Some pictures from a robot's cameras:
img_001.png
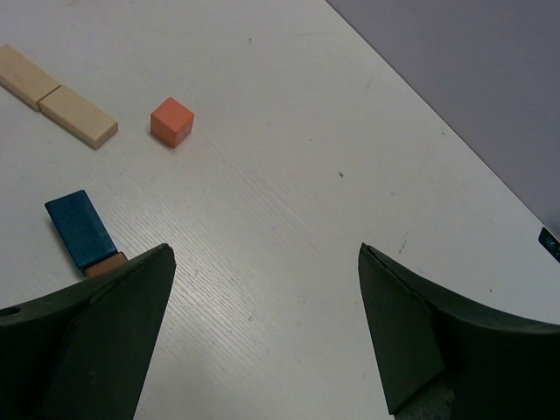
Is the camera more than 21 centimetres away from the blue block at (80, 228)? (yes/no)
yes

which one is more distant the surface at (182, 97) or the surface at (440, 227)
the surface at (440, 227)

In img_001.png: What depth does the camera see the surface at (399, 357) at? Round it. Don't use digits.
ten centimetres

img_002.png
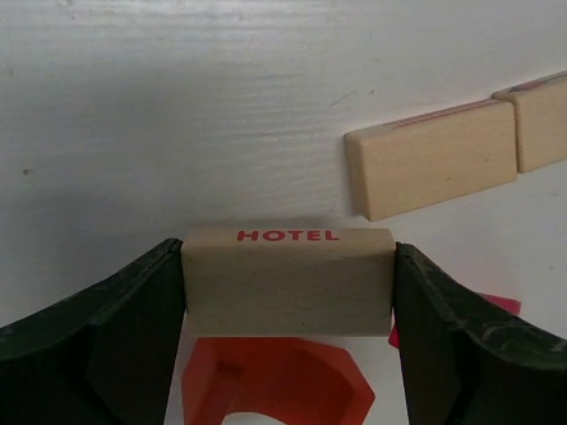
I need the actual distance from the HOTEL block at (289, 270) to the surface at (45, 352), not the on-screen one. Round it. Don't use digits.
eight centimetres

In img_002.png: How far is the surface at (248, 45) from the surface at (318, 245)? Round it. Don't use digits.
seven centimetres

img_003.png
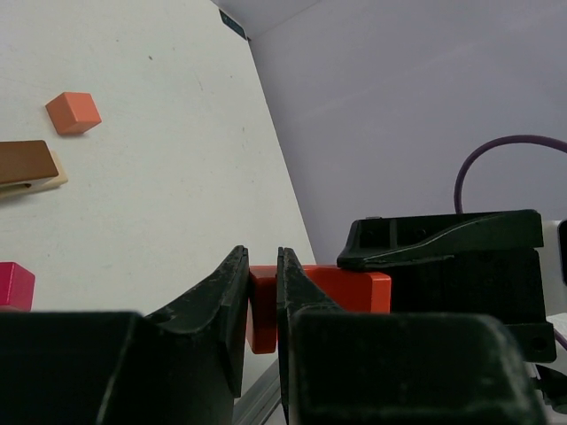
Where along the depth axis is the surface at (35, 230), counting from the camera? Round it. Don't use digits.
twenty-eight centimetres

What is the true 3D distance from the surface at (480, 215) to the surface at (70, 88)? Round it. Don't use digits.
thirty-nine centimetres

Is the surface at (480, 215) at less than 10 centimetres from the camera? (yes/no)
no

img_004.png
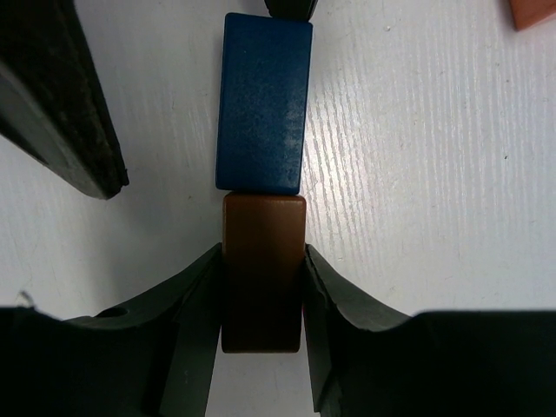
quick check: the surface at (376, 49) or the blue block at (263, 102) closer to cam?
the blue block at (263, 102)

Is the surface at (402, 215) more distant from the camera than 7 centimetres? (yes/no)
yes

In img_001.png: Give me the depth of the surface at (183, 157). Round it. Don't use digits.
thirty-four centimetres

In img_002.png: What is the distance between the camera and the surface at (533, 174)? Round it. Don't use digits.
twenty centimetres

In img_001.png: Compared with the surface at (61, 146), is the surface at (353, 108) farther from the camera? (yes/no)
yes

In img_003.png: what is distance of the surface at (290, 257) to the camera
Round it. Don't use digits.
thirteen centimetres

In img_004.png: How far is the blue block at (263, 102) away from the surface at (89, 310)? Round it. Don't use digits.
twelve centimetres

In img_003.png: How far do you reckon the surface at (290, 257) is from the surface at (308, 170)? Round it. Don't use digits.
seventy-six centimetres

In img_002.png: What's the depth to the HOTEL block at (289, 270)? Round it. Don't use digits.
fourteen centimetres

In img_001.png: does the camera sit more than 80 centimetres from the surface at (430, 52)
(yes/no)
no

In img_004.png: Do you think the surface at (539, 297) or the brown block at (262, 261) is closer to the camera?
the brown block at (262, 261)

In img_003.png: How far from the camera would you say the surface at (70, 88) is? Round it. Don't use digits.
thirty-five centimetres

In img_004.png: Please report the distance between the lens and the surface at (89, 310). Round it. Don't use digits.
fifteen centimetres

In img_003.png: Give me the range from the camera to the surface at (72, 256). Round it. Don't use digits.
thirty-one centimetres

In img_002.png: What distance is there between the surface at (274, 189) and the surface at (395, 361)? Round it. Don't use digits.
nine centimetres

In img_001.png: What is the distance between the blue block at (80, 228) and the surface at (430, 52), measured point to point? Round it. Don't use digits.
forty-seven centimetres

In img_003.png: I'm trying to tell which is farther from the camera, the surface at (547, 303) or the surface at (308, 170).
the surface at (308, 170)

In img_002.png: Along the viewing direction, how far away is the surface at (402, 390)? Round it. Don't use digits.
twenty-two centimetres

